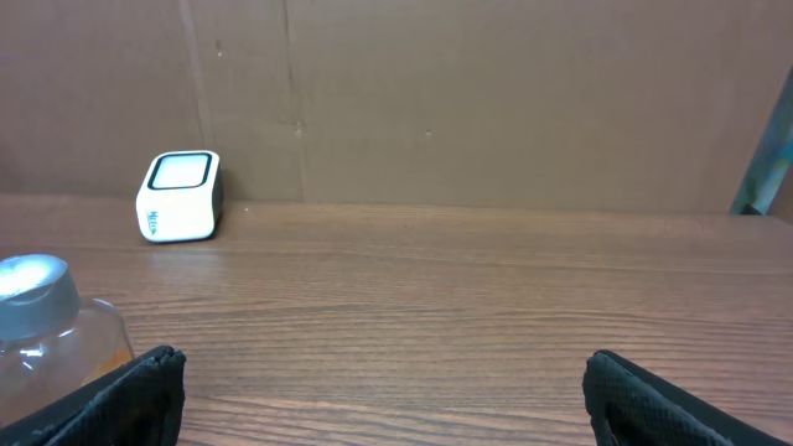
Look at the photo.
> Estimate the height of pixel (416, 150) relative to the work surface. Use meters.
0.087 m
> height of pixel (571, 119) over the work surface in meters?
0.138 m
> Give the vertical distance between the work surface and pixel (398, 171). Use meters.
0.052 m
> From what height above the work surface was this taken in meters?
0.254 m
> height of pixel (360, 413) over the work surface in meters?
0.000 m
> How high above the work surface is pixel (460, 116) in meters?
0.139 m
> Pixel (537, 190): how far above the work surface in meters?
0.029 m
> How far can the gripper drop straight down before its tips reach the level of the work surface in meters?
0.181 m
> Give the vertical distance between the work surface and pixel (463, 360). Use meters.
0.000 m
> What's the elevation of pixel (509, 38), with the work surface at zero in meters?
0.242 m
